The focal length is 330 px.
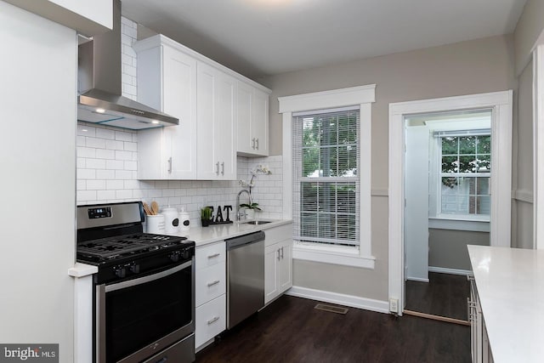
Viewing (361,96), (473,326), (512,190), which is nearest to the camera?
(473,326)

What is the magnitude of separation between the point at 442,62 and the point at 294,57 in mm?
1491

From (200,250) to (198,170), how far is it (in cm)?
77

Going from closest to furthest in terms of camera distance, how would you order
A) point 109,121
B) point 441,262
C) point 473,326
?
point 473,326 < point 109,121 < point 441,262

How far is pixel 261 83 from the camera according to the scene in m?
4.22

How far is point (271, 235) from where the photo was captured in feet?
11.5

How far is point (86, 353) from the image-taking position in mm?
1749

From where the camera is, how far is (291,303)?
369 cm

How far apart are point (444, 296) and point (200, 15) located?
4.02 meters

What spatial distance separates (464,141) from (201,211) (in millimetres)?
4210

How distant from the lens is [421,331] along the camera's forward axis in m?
3.02

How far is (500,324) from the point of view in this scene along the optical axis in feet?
3.41

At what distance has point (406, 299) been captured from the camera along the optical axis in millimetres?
3789

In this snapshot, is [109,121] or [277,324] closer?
[109,121]

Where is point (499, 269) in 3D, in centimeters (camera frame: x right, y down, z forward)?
(116, 45, 165)

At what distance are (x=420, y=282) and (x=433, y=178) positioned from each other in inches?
68.0

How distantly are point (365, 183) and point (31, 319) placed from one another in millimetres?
3054

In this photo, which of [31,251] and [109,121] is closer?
[31,251]

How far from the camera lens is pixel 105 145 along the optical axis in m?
2.54

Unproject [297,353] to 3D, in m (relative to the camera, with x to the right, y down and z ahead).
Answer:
(0.21, 1.39, 2.64)

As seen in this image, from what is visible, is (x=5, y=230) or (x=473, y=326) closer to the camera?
(x=5, y=230)

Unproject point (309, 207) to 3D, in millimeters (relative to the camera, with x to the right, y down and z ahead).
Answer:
(466, 314, 4008)

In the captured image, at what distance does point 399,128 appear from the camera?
343cm
